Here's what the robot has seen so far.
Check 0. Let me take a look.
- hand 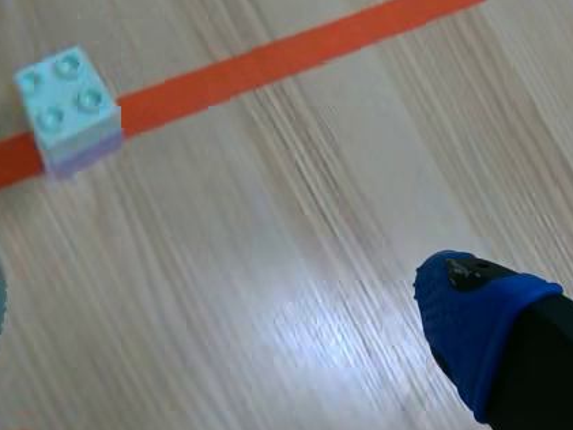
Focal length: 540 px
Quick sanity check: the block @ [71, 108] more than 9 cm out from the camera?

Yes

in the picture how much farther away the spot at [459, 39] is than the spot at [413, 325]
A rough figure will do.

6 cm

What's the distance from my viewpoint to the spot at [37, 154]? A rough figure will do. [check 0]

24 cm

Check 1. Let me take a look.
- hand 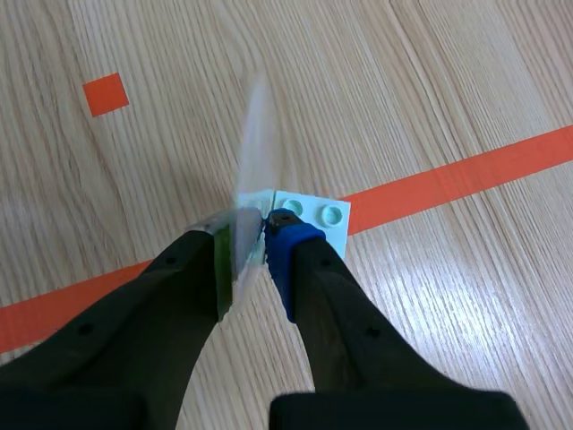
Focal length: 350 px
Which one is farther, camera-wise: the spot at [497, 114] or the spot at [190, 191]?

The spot at [497, 114]

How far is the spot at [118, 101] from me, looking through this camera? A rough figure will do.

20 cm

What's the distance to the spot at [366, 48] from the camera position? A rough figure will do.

23 cm

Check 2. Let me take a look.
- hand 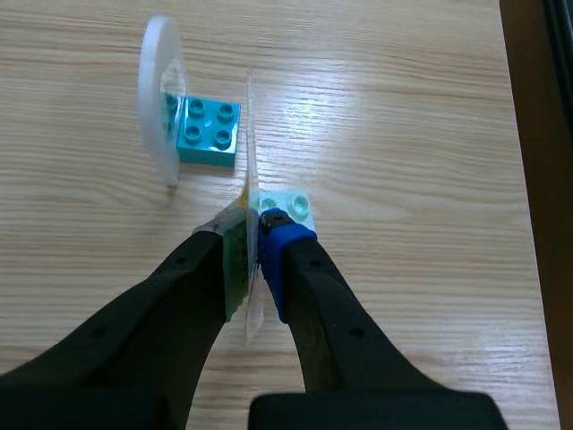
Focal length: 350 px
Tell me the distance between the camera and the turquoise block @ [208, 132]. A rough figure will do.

20 cm

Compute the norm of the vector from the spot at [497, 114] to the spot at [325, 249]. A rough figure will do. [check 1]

19 cm

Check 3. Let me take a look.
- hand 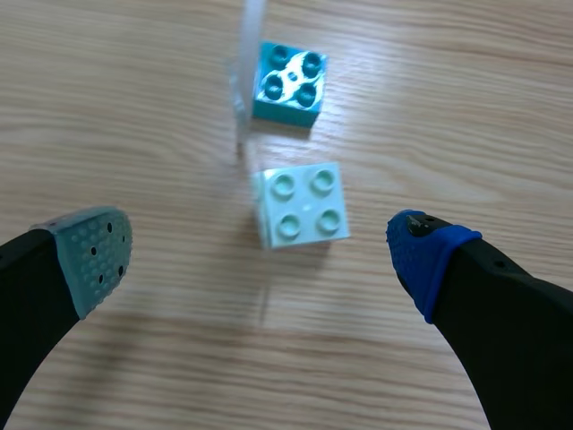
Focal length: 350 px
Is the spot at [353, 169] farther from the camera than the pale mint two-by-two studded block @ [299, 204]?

Yes

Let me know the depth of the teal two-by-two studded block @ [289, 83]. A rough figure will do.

17 cm

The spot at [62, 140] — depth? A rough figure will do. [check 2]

21 cm

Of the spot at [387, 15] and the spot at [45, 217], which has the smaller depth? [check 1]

The spot at [45, 217]

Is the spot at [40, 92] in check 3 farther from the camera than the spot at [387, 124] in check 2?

No

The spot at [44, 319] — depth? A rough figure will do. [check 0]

22 cm

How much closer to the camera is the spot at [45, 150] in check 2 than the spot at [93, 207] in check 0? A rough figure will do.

4 cm

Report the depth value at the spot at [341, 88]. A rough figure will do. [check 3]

19 cm

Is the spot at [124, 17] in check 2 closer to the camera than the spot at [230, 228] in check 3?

No

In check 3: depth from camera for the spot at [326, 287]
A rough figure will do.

18 cm

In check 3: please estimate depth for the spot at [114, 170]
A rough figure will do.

18 cm

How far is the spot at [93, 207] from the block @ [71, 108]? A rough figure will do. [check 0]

6 cm

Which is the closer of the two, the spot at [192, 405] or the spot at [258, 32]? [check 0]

The spot at [192, 405]

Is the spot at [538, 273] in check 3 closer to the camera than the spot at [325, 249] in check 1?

No

